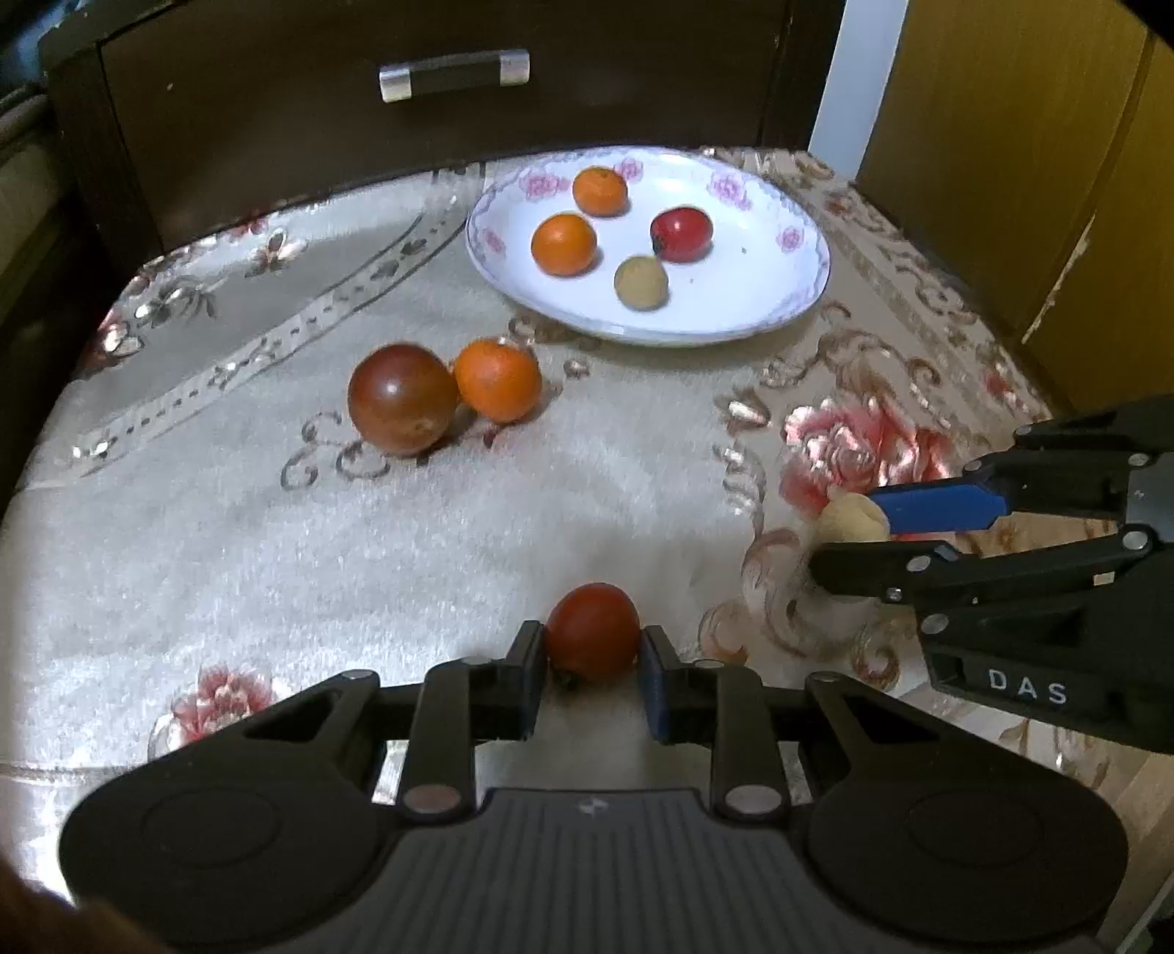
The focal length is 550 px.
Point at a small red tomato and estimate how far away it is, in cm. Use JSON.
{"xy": [591, 624], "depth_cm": 14.1}
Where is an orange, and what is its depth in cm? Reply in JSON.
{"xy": [499, 380], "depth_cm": 19.4}
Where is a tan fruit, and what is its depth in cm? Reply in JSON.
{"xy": [843, 517], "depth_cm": 17.3}
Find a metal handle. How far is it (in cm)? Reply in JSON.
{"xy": [453, 72], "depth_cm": 23.5}
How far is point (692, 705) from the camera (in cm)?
10.2
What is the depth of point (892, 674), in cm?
16.7
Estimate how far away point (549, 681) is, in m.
0.165
